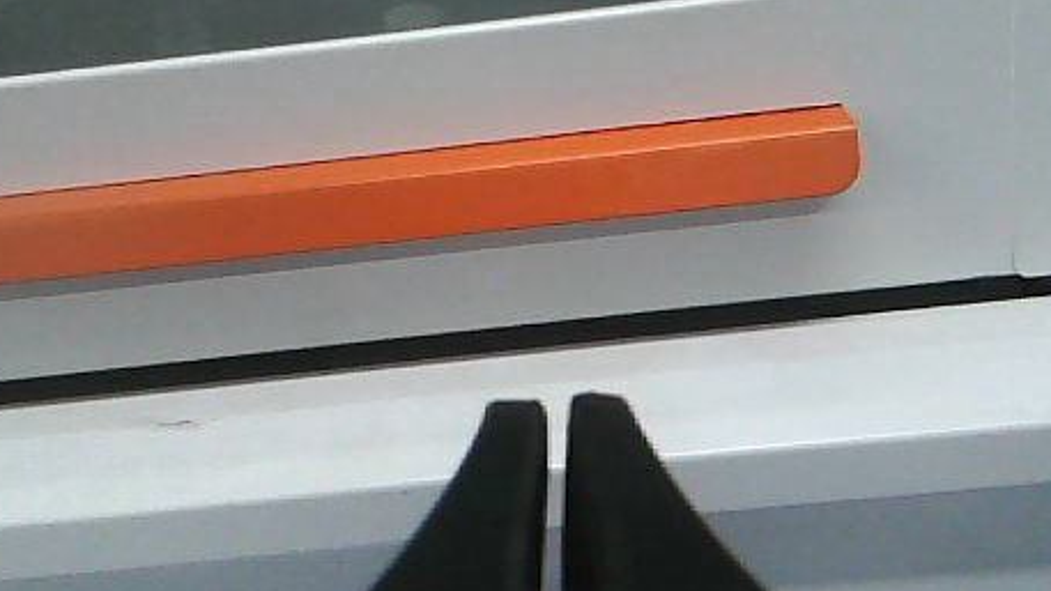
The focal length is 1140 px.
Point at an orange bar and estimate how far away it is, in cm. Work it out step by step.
Pixel: (766, 155)
Edge pixels: (332, 162), (341, 246)
Size in pixels = √((341 - 332)² + (246 - 162)²) = 84 px
Actual size ≈ 2.7 cm
Depth = focal length × actual size / size in pixels = 1140 × 2.7 / 84 = 36.6 cm
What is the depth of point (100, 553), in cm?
34.0
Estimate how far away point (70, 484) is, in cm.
34.4
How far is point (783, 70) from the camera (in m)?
0.357
